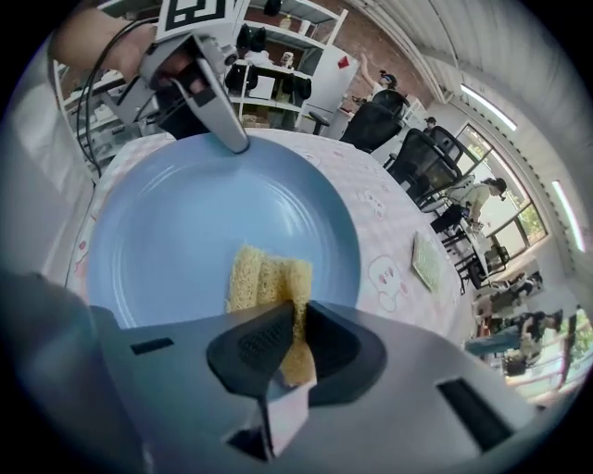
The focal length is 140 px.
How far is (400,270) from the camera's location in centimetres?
20.1

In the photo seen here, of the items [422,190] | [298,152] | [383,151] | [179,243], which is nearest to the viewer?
[179,243]

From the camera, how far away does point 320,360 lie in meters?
0.080

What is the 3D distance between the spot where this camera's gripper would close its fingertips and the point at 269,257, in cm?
4.1

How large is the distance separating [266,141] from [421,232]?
0.401m

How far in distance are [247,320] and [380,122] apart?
116.4cm

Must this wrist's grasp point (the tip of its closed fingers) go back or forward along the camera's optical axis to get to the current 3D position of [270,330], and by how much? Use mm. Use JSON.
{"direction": "back", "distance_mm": 36}

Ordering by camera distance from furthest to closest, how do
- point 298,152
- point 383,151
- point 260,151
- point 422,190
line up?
point 383,151
point 422,190
point 298,152
point 260,151

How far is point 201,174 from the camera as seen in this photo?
0.132 m

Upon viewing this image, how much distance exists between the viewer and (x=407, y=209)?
0.338m

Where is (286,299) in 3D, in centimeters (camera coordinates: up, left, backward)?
(-5.4, 1.3, -10.6)

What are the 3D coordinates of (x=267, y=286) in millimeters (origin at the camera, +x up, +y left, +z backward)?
(-48, 31, -115)

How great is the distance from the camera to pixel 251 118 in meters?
1.389

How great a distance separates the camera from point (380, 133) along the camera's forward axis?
817 mm

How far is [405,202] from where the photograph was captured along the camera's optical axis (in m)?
0.363

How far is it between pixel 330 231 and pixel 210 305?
14.1 centimetres

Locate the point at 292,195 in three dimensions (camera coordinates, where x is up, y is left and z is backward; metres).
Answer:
(0.043, 0.012, -0.161)

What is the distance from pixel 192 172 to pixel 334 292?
0.202 m

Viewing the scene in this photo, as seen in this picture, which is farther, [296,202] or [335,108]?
[335,108]

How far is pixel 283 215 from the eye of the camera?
15.7cm

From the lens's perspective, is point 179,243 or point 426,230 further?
point 426,230

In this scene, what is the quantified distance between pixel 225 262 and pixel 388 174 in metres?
0.572

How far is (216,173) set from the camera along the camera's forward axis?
14.0cm

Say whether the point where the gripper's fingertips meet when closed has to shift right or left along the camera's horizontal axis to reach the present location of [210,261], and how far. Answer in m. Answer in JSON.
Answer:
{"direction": "left", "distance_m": 0.080}

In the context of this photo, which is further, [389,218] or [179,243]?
[389,218]

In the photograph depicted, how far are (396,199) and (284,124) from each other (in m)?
2.152

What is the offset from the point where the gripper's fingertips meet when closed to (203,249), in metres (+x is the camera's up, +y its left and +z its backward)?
(0.036, 0.089, -0.011)
